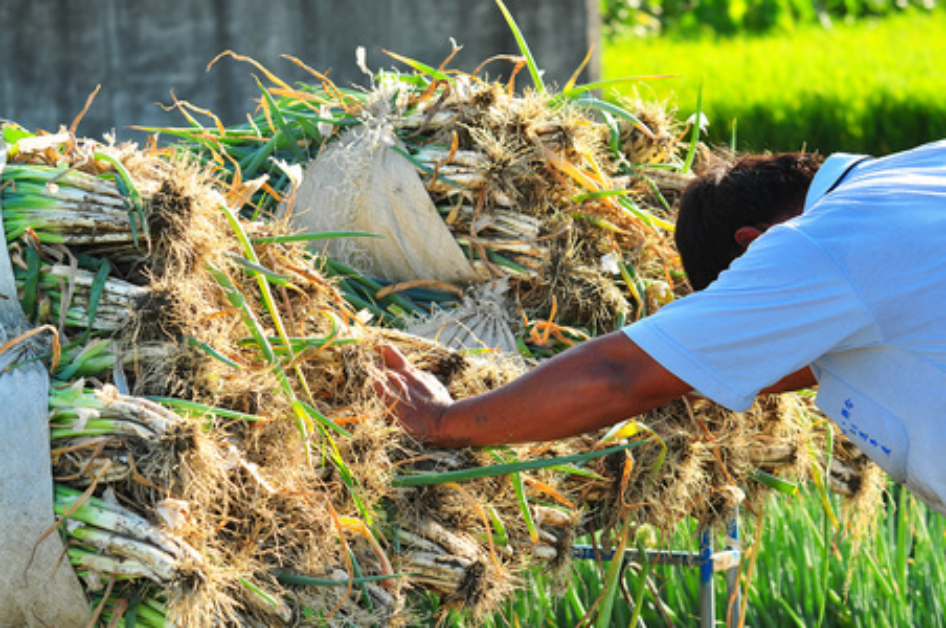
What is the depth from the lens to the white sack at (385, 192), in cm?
884.5
